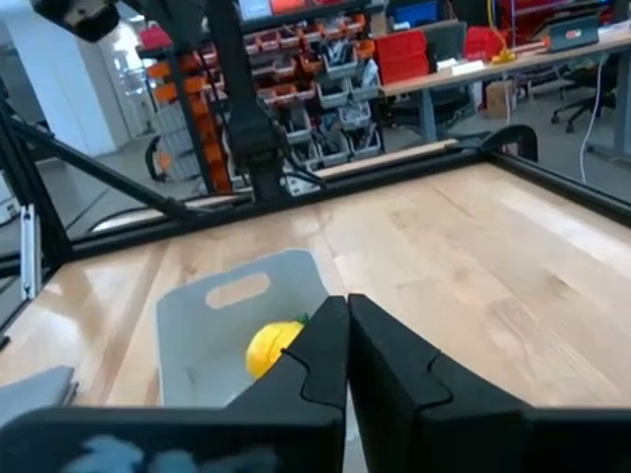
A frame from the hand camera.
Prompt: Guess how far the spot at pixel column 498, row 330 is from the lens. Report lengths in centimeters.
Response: 37.4 centimeters.

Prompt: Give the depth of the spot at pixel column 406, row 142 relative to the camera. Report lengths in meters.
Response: 2.699 meters.

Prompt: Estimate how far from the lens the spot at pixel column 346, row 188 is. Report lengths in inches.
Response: 28.9 inches.

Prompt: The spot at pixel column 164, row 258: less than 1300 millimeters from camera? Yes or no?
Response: Yes.

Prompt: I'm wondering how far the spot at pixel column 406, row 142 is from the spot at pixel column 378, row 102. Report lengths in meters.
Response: 0.639 meters.

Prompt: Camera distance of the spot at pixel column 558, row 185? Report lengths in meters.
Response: 0.585 meters.

